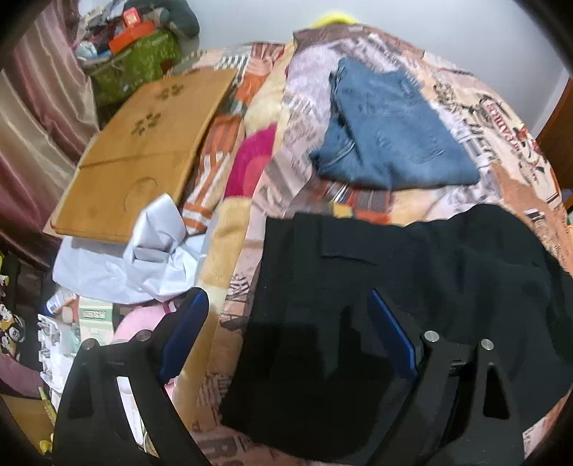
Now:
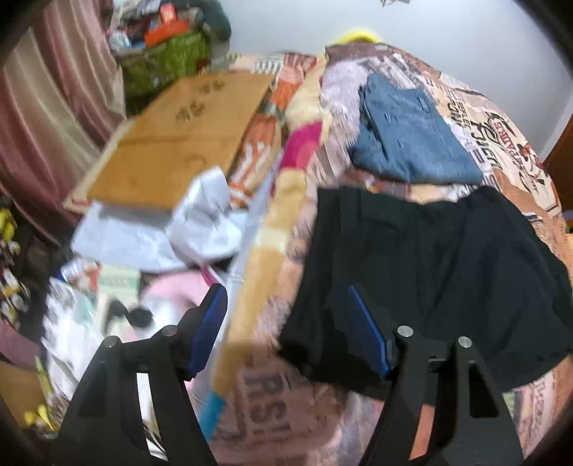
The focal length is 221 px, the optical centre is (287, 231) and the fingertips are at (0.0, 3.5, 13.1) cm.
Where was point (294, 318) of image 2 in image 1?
[238, 384]
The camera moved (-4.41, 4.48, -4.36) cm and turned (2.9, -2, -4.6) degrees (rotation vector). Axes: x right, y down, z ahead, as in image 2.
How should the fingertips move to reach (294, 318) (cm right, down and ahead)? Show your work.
In image 1: (238, 384)
Lens distortion: too large to triangulate
Estimated depth ≈ 15.2 cm
Right of the camera ≈ 0.5 cm
Down from the camera ≈ 6.3 cm
From the fingertips = (right, down, depth) - fingertips = (0.5, 6.3, 15.2) - (0.0, 3.5, 13.1) = (0.5, 2.8, 2.1) cm
Between the fingers? no
